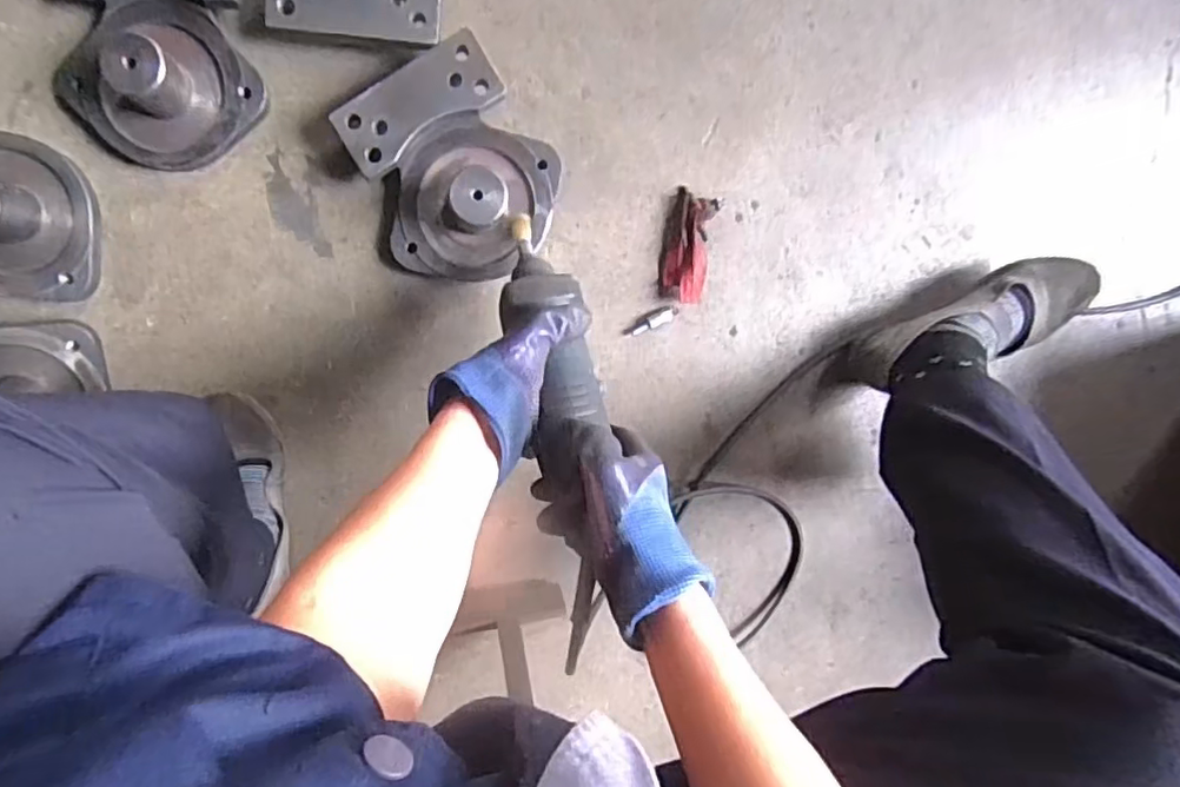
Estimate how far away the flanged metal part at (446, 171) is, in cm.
62.0
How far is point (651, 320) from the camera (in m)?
0.678
